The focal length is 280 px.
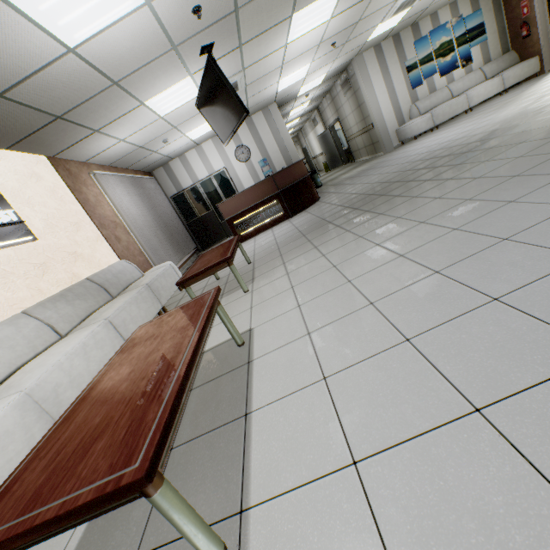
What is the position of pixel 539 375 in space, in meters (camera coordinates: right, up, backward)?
(0.99, -0.37, -1.03)

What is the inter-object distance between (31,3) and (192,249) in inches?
295

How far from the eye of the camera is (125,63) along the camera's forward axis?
12.1 ft

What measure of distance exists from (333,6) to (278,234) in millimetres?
4332

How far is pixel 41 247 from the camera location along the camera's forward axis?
397 centimetres

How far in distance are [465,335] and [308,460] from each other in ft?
3.11

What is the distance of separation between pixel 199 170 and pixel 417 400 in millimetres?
10346

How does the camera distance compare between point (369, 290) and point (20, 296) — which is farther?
point (20, 296)

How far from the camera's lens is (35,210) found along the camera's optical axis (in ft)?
13.7

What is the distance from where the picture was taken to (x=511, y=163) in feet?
10.2

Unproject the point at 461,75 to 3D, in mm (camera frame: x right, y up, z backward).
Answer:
(6494, 6942, -9555)

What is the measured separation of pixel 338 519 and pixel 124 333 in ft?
10.4

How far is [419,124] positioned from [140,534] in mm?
11489

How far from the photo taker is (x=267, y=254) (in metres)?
4.88

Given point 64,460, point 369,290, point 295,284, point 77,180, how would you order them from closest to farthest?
point 64,460
point 369,290
point 295,284
point 77,180

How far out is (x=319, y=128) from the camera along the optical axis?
16281 mm

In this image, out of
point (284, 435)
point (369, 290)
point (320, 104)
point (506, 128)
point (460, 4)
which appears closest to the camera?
point (284, 435)

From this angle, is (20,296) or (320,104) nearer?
(20,296)

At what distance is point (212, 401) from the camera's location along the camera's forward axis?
184 centimetres

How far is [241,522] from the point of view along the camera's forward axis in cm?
107

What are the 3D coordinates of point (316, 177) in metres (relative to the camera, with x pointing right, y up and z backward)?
(1.62, 3.79, -10.68)

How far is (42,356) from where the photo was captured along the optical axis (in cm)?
263
